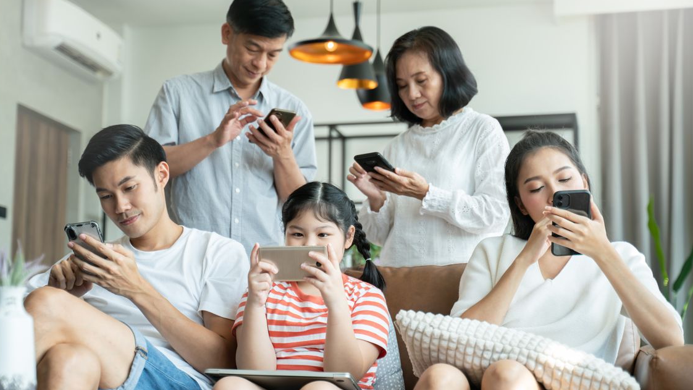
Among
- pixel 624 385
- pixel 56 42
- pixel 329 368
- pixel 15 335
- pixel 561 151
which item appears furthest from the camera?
pixel 56 42

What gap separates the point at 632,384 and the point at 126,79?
17.8ft

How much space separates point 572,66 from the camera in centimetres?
545

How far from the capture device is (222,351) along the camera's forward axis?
1765mm

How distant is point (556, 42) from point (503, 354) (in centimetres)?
443

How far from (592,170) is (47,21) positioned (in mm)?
3790

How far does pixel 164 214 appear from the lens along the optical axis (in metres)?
2.01

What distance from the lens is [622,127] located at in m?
5.28

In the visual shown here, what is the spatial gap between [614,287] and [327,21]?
15.1 ft

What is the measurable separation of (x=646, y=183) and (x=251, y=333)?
13.7 feet

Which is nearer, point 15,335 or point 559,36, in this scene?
point 15,335

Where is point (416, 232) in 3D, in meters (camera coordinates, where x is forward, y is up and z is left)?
(2.36, -0.11, -0.22)

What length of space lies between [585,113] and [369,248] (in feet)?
12.6

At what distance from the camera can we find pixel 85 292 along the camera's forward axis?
184 centimetres

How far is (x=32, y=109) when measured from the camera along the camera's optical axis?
16.6 ft

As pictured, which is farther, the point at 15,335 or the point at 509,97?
the point at 509,97

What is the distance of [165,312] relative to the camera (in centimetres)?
172

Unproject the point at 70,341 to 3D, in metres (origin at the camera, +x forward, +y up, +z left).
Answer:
(1.48, -0.28, 0.54)

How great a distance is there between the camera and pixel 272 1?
2.43 metres

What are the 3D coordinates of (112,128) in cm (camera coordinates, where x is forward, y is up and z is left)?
(197, 17, 60)

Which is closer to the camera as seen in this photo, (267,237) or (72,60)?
(267,237)

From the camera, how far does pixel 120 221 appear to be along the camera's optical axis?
1.91 metres

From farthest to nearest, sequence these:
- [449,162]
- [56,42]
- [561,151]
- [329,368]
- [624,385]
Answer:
[56,42], [449,162], [561,151], [329,368], [624,385]
